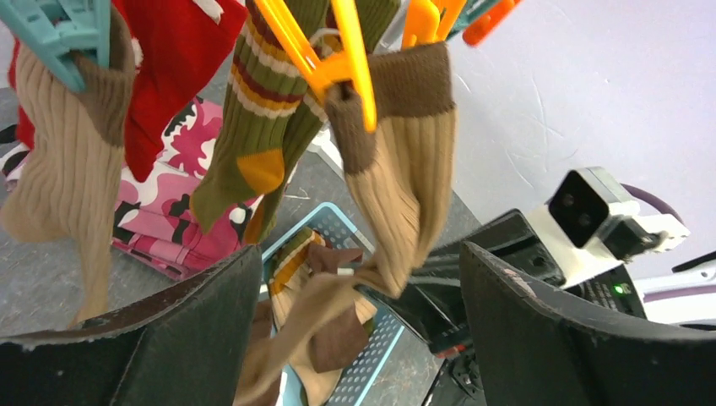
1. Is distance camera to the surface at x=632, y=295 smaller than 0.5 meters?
Yes
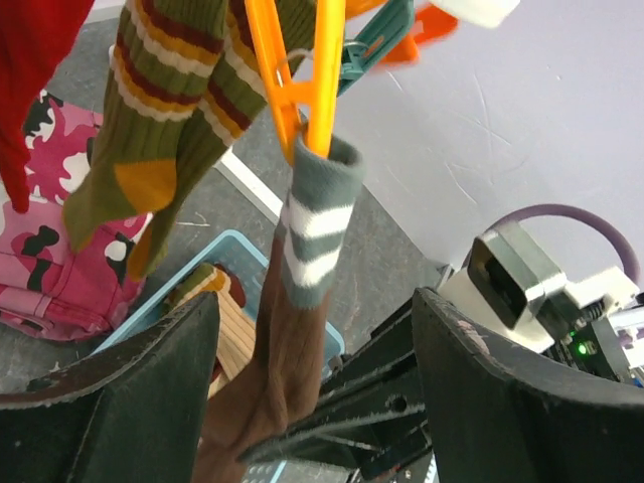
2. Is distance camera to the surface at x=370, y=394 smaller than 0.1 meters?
No
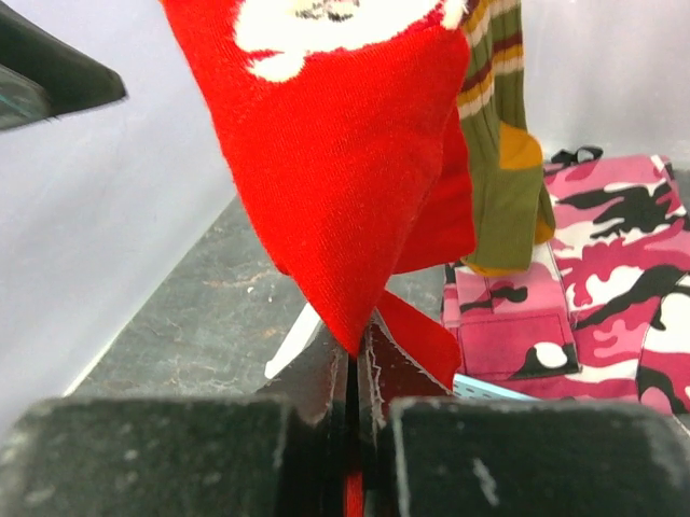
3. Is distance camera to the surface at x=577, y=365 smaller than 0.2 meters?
No
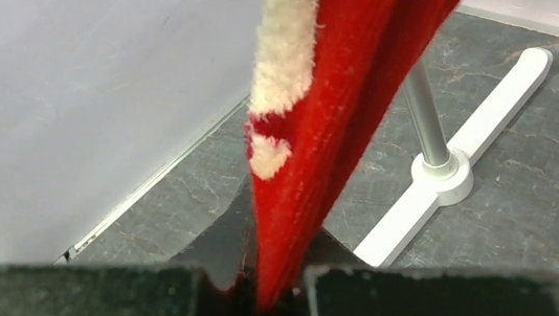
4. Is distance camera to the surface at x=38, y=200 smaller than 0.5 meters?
No
